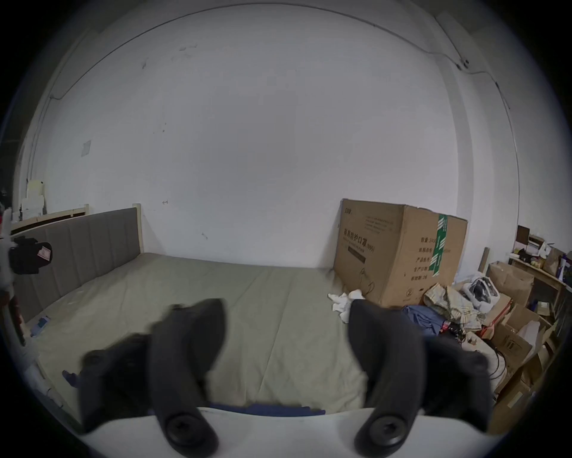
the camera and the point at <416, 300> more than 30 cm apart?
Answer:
yes
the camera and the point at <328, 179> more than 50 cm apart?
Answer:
yes
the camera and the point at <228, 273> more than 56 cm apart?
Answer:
yes
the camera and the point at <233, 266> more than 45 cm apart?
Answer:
yes
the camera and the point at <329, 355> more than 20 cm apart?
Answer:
yes
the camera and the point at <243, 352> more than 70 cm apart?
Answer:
no
